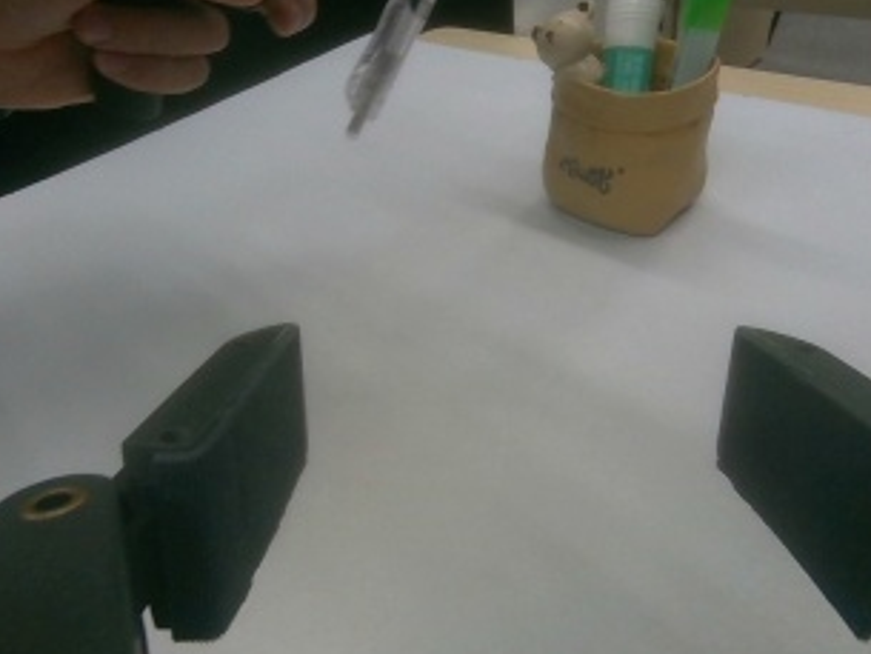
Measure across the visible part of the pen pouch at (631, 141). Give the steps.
Physical size ≈ 7.5 cm
Opposite edges: (550, 132), (703, 150)
Apparent size = √((703 − 550)² + (150 − 132)²) = 154 px
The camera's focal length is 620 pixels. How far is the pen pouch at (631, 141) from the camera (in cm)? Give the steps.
Distance = focal length × physical size / apparent size = 620 × 7.5 / 154 = 30.2 cm
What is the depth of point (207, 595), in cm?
6.8
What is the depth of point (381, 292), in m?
0.32
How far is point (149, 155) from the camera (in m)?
0.49
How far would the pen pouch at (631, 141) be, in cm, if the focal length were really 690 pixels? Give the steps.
Distance = focal length × physical size / apparent size = 690 × 7.5 / 154 = 33.6 cm
